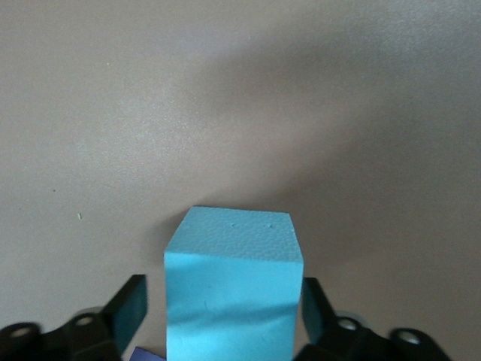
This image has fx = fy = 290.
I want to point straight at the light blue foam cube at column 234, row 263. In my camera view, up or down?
Up.
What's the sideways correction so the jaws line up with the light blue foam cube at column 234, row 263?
0.007 metres right.
